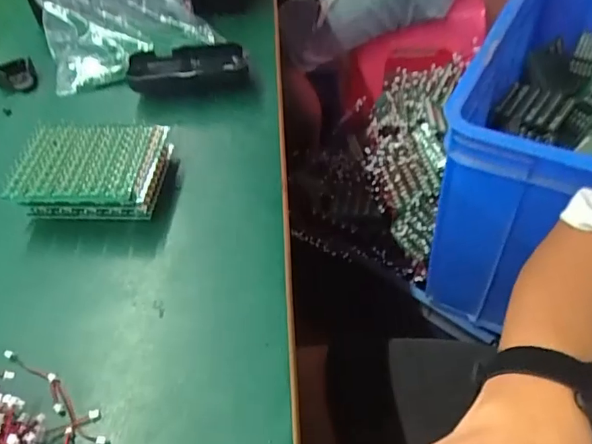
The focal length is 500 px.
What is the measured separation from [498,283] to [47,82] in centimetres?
57.7

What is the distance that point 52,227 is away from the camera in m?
0.38

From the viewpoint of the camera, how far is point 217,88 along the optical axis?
0.47 meters

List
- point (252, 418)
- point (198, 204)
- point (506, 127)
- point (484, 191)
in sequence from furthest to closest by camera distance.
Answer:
1. point (506, 127)
2. point (484, 191)
3. point (198, 204)
4. point (252, 418)

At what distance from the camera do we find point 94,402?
28.7 cm

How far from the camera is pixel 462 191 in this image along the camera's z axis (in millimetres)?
555

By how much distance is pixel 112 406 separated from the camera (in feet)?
0.94

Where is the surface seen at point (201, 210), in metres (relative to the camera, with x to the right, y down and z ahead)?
(-0.071, -0.009, 0.383)

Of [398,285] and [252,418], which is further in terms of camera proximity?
[398,285]

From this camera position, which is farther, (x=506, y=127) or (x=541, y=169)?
(x=506, y=127)

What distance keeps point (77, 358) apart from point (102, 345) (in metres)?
0.01

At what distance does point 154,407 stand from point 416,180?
1.892 ft

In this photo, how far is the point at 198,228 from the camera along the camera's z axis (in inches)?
14.60

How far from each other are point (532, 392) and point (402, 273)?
0.58 metres

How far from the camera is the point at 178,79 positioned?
1.562 feet

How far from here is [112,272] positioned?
354mm

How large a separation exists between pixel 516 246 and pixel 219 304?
0.41m

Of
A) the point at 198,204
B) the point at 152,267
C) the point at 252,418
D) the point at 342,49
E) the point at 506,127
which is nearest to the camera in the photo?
the point at 252,418

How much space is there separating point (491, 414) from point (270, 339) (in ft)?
0.44

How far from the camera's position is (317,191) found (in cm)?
86.1

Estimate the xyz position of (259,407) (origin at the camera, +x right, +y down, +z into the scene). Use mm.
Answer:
(-20, 103, 281)

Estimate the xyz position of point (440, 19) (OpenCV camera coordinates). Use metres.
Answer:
(0.356, -0.498, 1.209)

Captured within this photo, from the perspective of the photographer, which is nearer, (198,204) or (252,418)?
(252,418)
